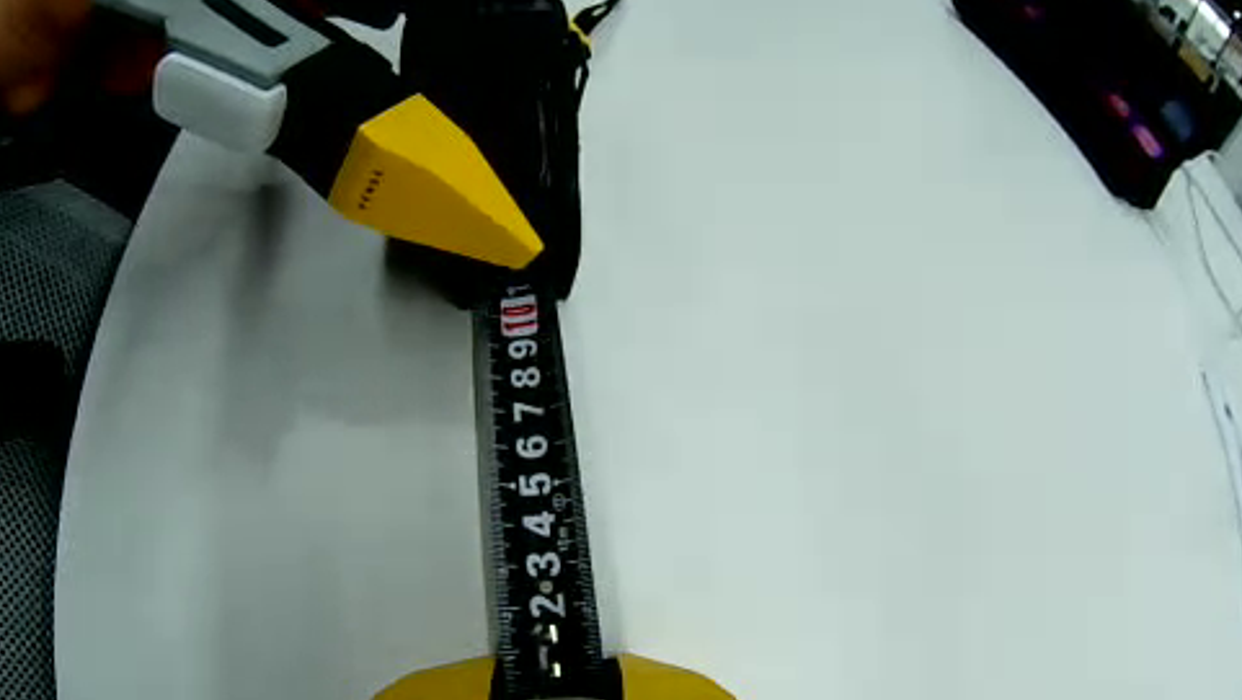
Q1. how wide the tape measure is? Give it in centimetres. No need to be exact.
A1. 2 centimeters

